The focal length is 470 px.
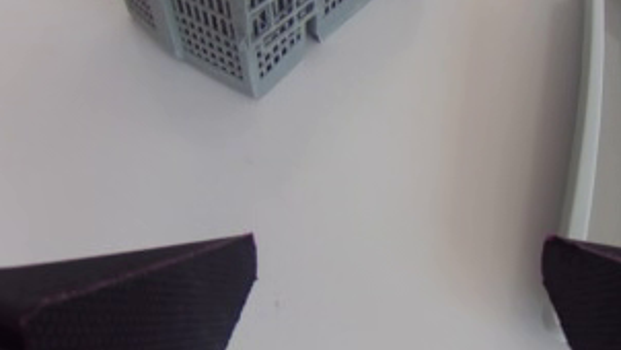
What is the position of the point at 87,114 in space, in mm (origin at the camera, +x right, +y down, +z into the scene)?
(-149, -35, 283)

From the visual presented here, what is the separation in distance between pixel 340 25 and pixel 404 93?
0.07 meters

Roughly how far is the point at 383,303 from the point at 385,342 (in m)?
0.02

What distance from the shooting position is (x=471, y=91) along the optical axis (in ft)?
0.93

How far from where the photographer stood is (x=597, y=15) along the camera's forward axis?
249 millimetres

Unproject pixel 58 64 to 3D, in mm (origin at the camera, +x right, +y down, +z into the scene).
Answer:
(-191, -74, 305)

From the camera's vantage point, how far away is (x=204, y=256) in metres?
0.09

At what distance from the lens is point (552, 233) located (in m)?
0.23

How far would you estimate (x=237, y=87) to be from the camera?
0.28m

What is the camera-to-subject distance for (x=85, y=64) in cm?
30.5

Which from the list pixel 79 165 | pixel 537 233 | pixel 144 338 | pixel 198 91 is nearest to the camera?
pixel 144 338

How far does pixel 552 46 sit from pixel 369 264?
0.22m

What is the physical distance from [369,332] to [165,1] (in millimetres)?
211

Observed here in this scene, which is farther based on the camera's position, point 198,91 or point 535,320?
point 198,91

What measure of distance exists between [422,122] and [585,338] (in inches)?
8.21

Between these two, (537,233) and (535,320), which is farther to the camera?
(537,233)

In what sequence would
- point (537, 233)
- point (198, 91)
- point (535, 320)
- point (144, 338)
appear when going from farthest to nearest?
point (198, 91) → point (537, 233) → point (535, 320) → point (144, 338)

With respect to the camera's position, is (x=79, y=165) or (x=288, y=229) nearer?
(x=288, y=229)

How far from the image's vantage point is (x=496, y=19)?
320 mm

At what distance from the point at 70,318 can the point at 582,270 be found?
86mm

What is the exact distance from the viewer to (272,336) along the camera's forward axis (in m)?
0.21

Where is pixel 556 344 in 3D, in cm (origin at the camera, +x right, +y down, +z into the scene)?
(11.9, 9.0, 20.2)

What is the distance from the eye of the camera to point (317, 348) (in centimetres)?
21.1
